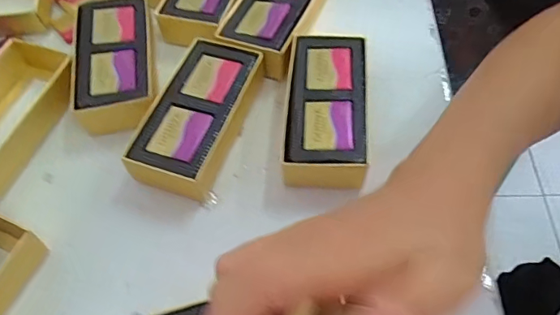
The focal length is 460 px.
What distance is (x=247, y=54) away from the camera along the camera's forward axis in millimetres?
342

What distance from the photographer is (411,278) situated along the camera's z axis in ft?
0.501

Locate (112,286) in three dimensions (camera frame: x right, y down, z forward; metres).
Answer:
(-0.103, 0.080, 0.283)

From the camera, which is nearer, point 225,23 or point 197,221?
point 197,221

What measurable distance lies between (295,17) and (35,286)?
265 mm

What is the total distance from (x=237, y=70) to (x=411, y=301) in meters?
0.230

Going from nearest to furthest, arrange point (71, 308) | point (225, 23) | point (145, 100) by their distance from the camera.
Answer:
point (71, 308), point (145, 100), point (225, 23)

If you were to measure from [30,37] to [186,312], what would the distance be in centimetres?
29.8

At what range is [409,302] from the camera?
14.4cm

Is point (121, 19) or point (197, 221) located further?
point (121, 19)

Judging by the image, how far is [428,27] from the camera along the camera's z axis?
1.278 feet

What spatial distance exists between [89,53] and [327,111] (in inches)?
7.21

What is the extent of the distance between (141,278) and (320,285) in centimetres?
17.0

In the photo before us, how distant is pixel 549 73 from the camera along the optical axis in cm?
28.2

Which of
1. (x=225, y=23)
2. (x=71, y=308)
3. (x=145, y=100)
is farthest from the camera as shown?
(x=225, y=23)

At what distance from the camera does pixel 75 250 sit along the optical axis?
0.296 meters

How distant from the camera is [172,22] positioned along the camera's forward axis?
36.7 centimetres

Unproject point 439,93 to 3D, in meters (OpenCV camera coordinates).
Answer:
(0.124, -0.050, 0.357)

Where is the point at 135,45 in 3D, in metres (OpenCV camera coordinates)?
(-0.110, -0.086, 0.349)

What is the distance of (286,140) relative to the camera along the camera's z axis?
296 millimetres

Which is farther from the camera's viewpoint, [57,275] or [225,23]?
[225,23]

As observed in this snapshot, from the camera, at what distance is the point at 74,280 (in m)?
0.285

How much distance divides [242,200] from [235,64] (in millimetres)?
101
